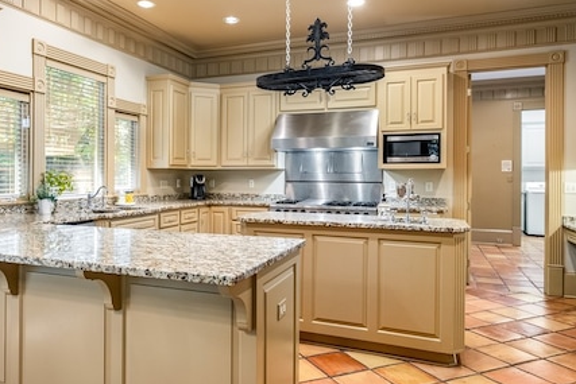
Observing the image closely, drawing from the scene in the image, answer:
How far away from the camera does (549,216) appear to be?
4899 millimetres

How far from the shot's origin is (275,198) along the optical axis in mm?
5722

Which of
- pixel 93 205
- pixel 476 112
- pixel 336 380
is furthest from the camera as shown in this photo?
pixel 476 112

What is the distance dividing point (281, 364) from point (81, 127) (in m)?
3.26

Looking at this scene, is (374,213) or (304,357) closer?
(304,357)

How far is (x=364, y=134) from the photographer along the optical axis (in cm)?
495

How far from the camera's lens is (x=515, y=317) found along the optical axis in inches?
164

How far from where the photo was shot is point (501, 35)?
16.3 ft

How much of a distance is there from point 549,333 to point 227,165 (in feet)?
12.4

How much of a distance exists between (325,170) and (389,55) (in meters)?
1.56

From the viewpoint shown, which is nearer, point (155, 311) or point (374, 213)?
point (155, 311)

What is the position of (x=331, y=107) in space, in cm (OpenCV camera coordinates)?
(50, -102, 527)

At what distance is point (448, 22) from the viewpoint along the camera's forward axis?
4952 millimetres

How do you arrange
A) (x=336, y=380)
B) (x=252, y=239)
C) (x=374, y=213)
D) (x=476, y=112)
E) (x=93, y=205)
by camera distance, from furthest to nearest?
(x=476, y=112)
(x=374, y=213)
(x=93, y=205)
(x=336, y=380)
(x=252, y=239)

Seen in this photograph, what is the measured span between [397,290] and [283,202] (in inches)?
101

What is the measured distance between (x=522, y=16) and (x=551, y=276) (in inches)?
107

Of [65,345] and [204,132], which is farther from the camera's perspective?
[204,132]

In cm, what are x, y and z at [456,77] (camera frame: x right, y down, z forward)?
(189, -131, 516)

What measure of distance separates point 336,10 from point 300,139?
1.47m

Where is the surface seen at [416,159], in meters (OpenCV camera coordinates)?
(1.39, -0.36, 4.97)

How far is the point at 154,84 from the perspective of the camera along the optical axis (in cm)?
507

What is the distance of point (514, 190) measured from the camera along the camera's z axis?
7922 mm

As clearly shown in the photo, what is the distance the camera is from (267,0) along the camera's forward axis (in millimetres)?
4222
